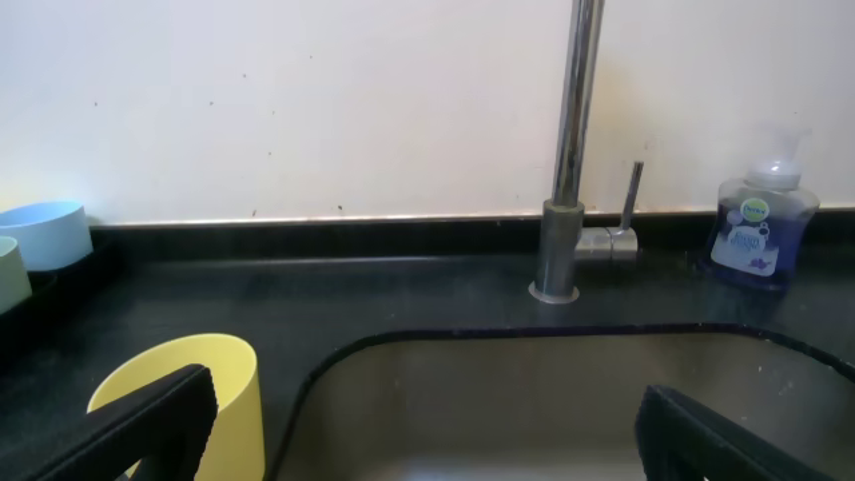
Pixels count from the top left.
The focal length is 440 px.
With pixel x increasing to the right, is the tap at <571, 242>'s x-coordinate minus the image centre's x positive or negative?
Positive
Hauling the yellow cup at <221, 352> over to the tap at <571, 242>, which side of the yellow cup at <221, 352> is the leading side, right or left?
Right
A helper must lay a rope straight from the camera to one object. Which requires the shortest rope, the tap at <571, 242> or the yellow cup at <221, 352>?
The yellow cup
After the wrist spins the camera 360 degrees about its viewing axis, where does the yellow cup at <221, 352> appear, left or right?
Left
